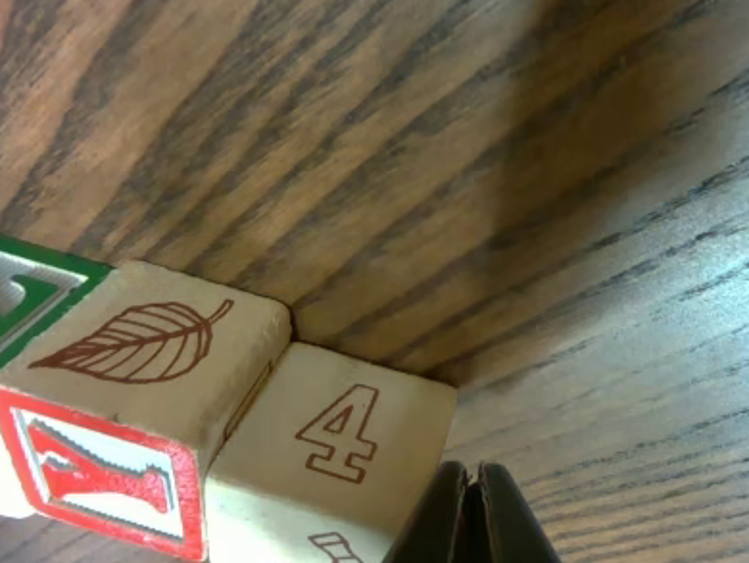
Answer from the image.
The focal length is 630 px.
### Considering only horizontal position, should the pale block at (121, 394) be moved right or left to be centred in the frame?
Right

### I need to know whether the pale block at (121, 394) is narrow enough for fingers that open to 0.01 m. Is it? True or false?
False

